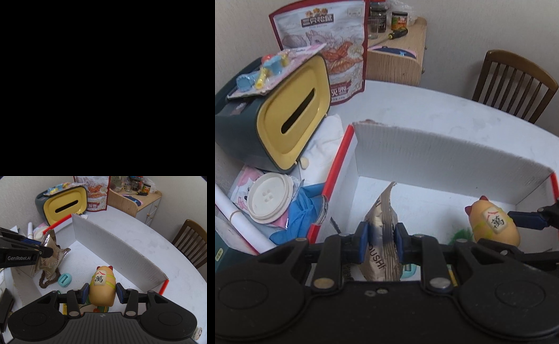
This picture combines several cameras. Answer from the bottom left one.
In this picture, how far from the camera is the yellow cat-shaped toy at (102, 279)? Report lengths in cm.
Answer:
The yellow cat-shaped toy at (102, 279) appears at a camera distance of 13.6 cm.
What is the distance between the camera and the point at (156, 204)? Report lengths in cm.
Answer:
From where the picture was taken, the point at (156, 204) is about 65.1 cm away.
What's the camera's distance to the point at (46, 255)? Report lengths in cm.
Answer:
The estimated depth of the point at (46, 255) from the camera is 14.8 cm.
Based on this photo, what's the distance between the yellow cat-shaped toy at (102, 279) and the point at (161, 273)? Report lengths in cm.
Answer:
As the crow flies, the yellow cat-shaped toy at (102, 279) to the point at (161, 273) is 11.0 cm.
